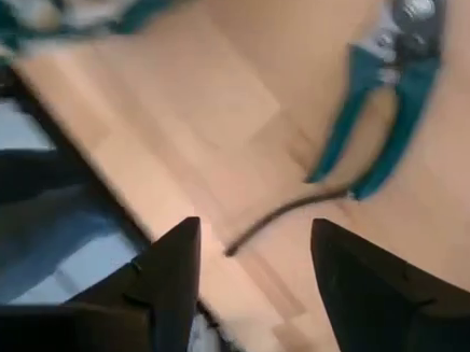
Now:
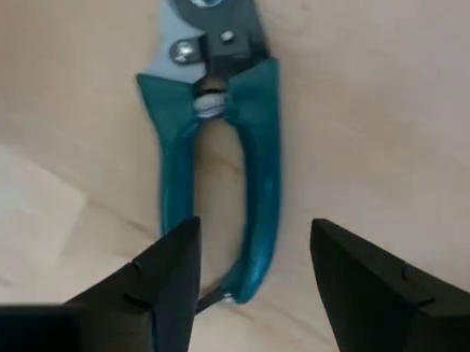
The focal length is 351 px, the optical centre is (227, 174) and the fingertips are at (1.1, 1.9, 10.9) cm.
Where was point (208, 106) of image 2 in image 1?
[387, 74]
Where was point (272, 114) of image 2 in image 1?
[423, 92]
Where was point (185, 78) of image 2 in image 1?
[379, 53]
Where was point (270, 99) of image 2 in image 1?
[426, 83]
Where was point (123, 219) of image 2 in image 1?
[297, 128]
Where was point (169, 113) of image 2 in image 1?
[361, 74]
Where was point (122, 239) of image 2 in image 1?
[292, 141]
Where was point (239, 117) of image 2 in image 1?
[403, 89]
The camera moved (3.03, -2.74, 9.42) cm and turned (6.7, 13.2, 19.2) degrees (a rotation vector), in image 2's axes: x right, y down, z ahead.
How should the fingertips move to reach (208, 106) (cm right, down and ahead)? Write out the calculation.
In image 1: (387, 74)
Lens distortion: small
With the camera's turn undone = (387, 74) rotated by (-6.7, -13.2, -19.2) degrees = (265, 92)
Parallax in x = 265 − 208 = 57 px
Pixels from centre = 265 − 227 = 38 px
Depth = (focal length × move right − pixels from centre × move ahead) / parallax = (351 × 3.03 − 38 × 9.42) / 57 = (1063.53 − 357.96) / 57 = 705.57 / 57 = 12.4 cm
Right of the camera = (x − centre x) × depth / focal length = (208 − 227) × 12.4 / 351 = -0.7 cm
Down from the camera = (y − centre y) × depth / focal length = (106 − 174) × 12.4 / 351 = -2.4 cm
Offset = (right, down, depth) − fingertips = (-0.7, -2.4, 12.4) − (1.1, 1.9, 10.9) = (-1.8, -4.3, 1.5) cm
If I closed now, would that point be between the fingertips? no
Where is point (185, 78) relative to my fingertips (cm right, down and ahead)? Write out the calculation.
In image 1: (379, 53)
Lens distortion: small
With the camera's turn undone = (379, 53) rotated by (-6.7, -13.2, -19.2) degrees = (252, 76)
Parallax in x = 252 − 185 = 67 px
Pixels from centre = 252 − 227 = 25 px
Depth = (focal length × move right − pixels from centre × move ahead) / parallax = (351 × 3.03 − 25 × 9.42) / 67 = (1063.53 − 235.5) / 67 = 828.03 / 67 = 12.4 cm
Right of the camera = (x − centre x) × depth / focal length = (185 − 227) × 12.4 / 351 = -1.5 cm
Down from the camera = (y − centre y) × depth / focal length = (78 − 174) × 12.4 / 351 = -3.4 cm
Offset = (right, down, depth) − fingertips = (-1.5, -3.4, 12.4) − (1.1, 1.9, 10.9) = (-2.6, -5.3, 1.5) cm
If I closed now, would that point be between the fingertips? no
